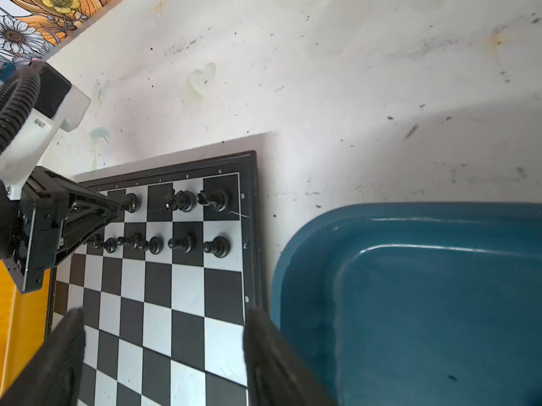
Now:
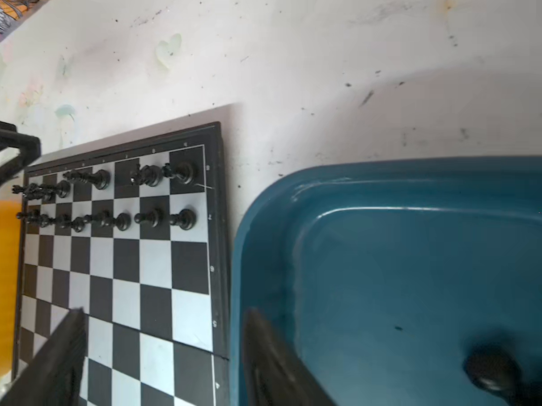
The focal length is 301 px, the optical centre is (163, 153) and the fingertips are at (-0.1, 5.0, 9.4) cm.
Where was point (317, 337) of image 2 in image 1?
[361, 381]
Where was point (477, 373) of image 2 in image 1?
out of view
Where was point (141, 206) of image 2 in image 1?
[174, 230]
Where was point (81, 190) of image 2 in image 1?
[114, 212]
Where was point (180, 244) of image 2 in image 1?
[213, 271]
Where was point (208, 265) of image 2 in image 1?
[242, 295]
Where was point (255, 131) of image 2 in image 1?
[291, 161]
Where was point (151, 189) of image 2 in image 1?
[184, 214]
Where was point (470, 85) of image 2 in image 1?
[526, 123]
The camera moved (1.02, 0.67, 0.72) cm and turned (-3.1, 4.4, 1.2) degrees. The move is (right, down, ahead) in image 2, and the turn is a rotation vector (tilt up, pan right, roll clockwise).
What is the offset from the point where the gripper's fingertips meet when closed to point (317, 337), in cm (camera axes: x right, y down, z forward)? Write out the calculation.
Same point in image 1: (361, 381)
Lens distortion: small
Without the rotation = (361, 381) rotated by (3.1, -4.4, -1.2) degrees = (327, 343)
Parallax in x = 327 - 317 = 10 px
Pixels from centre = 327 - 163 = 164 px
Depth = (focal length * move right - pixels from centre * move ahead) / parallax = (301 * 1.02 - 164 * 0.72) / 10 = (307.02 - 118.08) / 10 = 188.94 / 10 = 18.9 cm
Right of the camera ~ 9.7 cm
Down from the camera ~ 10.8 cm
From the fingertips = (right, down, depth) - fingertips = (9.7, 10.8, 18.9) - (-0.1, 5.0, 9.4) = (9.8, 5.8, 9.5) cm
Is that point where the fingertips would close? no
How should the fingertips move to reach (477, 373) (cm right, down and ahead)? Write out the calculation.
Same point in image 1: out of view, so can't triangulate
Estimated depth ~ 13.8 cm
Right of the camera ~ 14.5 cm
Down from the camera ~ 9.4 cm
From the fingertips = (right, down, depth) - fingertips = (14.5, 9.4, 13.8) - (-0.1, 5.0, 9.4) = (14.6, 4.4, 4.4) cm
Is that point where the fingertips would close? no
